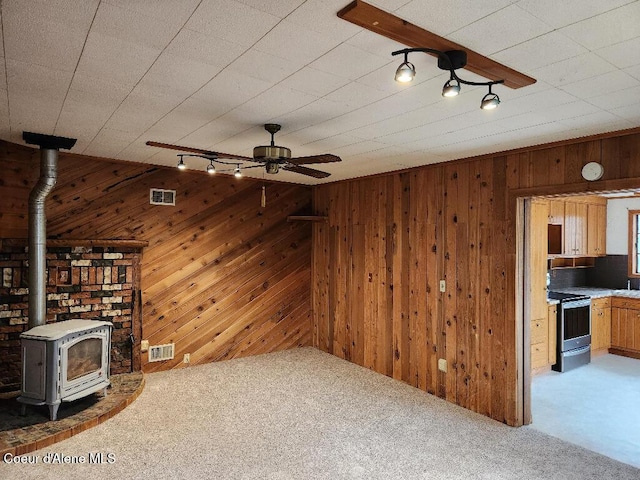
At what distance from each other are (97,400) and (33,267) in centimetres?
138

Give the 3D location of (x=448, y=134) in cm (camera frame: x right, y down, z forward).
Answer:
(102, -84, 335)

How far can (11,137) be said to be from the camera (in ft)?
12.4

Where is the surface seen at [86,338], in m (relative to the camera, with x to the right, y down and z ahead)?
(-2.12, 0.90, 3.84)

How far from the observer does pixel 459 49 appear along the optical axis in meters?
1.80

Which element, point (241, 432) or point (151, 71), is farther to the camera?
point (241, 432)

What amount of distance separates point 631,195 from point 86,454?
7.63 metres

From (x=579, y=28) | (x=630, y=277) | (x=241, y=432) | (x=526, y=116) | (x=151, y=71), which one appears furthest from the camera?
(x=630, y=277)

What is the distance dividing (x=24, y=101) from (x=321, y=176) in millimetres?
2169

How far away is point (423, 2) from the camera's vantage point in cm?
148

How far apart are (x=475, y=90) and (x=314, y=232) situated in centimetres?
427

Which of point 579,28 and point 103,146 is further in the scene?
point 103,146

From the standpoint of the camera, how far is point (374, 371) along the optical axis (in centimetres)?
535

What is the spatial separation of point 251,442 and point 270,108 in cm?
259

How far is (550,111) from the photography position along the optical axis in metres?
2.72

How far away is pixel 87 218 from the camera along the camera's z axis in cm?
468

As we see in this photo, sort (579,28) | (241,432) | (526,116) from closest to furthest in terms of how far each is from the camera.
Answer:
(579,28) → (526,116) → (241,432)

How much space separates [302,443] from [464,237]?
2460mm

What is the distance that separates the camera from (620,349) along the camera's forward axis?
20.1ft

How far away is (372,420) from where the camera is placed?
3863mm

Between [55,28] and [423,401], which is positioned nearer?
[55,28]

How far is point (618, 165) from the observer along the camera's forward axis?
124 inches

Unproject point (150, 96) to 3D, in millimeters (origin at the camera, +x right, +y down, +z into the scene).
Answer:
(-1031, -873, 2566)
